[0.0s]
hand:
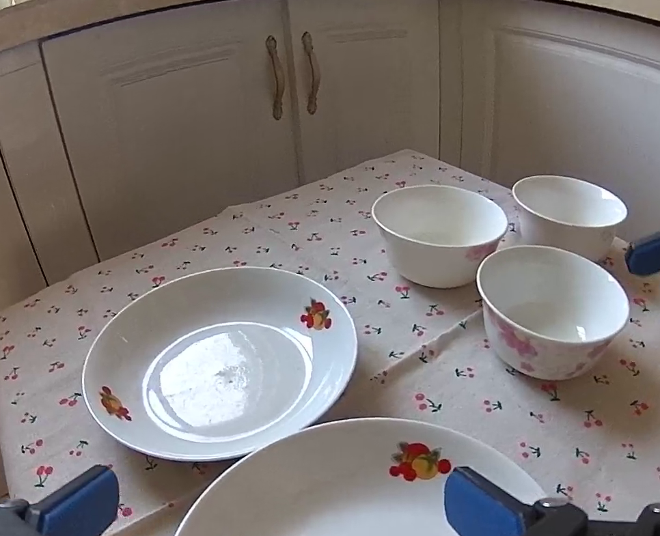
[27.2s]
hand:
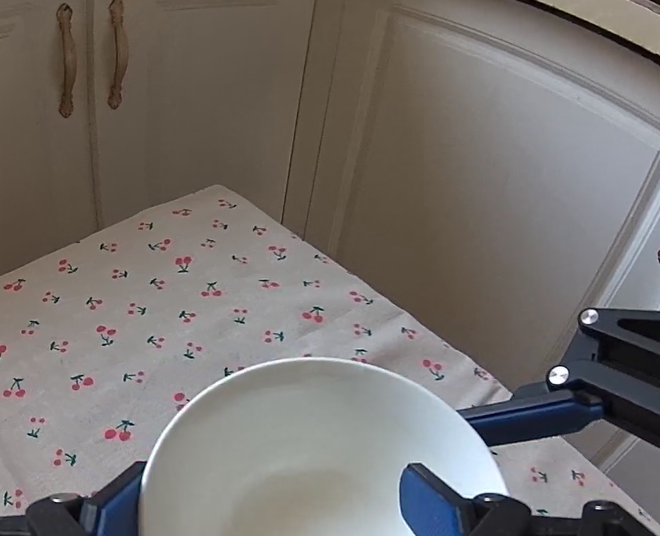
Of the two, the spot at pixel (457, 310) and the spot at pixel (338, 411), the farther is the spot at pixel (457, 310).
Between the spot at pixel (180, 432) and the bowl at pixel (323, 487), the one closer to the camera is the spot at pixel (180, 432).
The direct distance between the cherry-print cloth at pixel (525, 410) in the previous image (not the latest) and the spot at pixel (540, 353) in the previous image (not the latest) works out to 0.04 m.
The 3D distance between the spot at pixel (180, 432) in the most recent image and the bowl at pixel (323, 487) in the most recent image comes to 0.05 m.
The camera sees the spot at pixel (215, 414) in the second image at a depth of 0.15 m.
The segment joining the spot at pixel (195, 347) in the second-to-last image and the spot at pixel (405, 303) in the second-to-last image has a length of 0.17 m.
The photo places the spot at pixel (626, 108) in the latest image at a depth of 0.51 m.
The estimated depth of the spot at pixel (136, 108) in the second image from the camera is 0.61 m.
